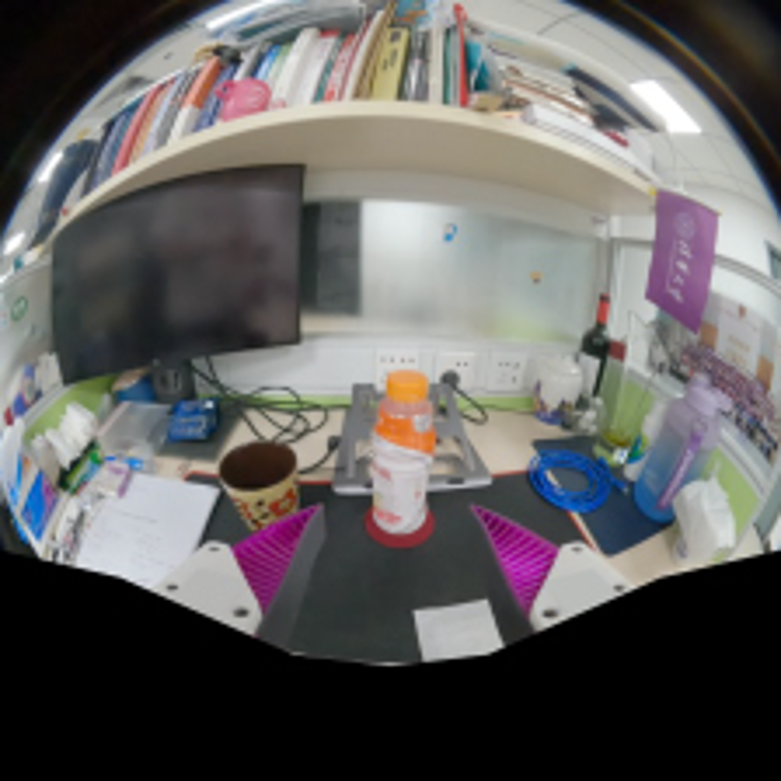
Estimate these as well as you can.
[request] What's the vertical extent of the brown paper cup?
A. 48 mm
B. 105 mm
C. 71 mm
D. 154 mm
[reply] B
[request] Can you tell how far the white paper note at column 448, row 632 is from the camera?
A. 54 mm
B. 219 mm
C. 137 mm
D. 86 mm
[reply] B
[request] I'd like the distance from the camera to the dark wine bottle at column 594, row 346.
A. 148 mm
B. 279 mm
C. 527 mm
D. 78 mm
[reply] C
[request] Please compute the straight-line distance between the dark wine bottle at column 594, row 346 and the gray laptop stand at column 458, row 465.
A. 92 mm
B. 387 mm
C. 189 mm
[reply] B
